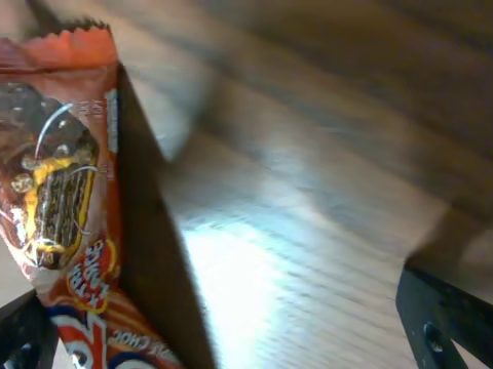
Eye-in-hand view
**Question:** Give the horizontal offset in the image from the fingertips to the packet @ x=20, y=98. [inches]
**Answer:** Left by 1.9 in

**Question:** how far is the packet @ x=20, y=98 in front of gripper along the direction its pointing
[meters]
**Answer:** About 0.008 m

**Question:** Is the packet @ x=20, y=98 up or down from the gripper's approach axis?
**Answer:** Up

